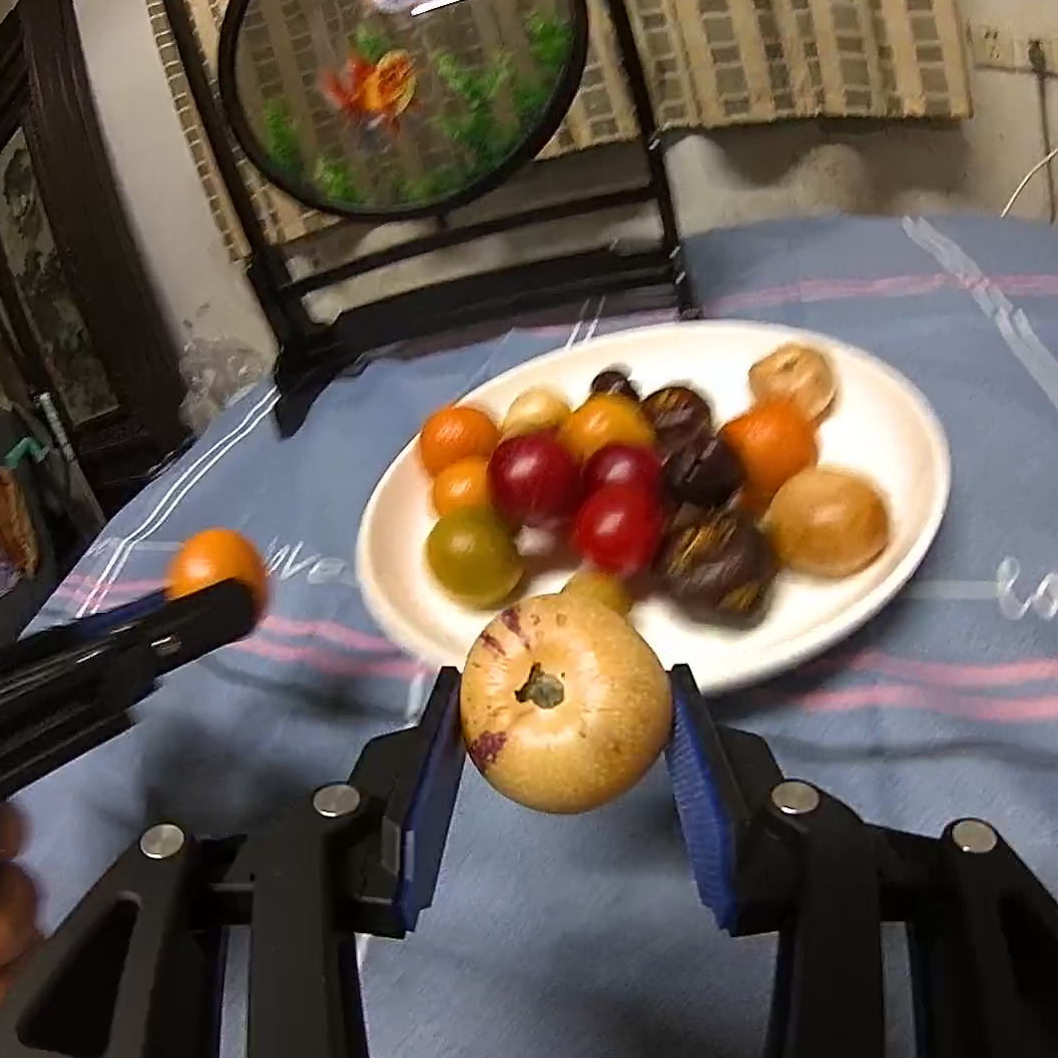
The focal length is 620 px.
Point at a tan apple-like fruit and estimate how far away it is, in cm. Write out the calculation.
Location: (563, 693)
Opposite edges: (489, 625), (633, 785)
Size in pixels = sqrt((633 - 489)^2 + (785 - 625)^2) = 215 px
Physical size: about 4.0 cm
Depth = focal length * physical size / size in pixels = 620 * 4.0 / 215 = 11.5 cm
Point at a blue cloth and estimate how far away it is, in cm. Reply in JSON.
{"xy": [557, 1017], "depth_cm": 12.8}
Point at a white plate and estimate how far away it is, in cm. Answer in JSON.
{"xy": [884, 431], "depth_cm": 24.6}
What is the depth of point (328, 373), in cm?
54.0
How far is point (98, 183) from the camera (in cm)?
99.6
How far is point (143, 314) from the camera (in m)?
1.210
